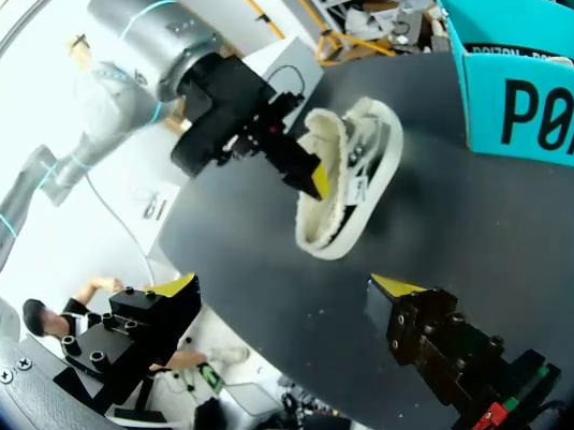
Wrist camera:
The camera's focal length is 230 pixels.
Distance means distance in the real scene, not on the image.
- point x=311, y=381 ↔ point x=357, y=248 distance: 19.1 centimeters
- sensor-to-point x=200, y=112 distance: 17.3 centimeters
- point x=380, y=350 distance to camera: 21.3 centimeters
